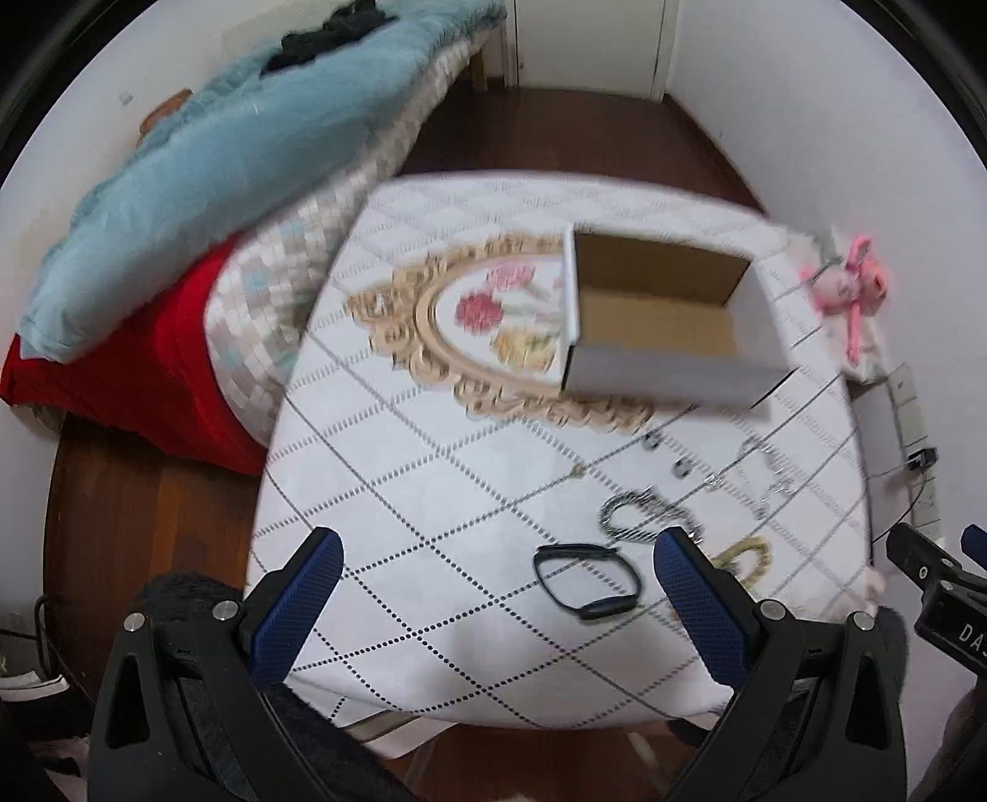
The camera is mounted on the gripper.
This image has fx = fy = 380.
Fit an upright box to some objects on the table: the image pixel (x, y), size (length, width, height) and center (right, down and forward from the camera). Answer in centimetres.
1. black wristband: [610, 606], [7.0, 4.9, 2.2], [6.1, 11.5, 21.8] cm
2. open cardboard box: [653, 319], [18.5, 13.2, 6.9], [14.3, -7.0, 27.6] cm

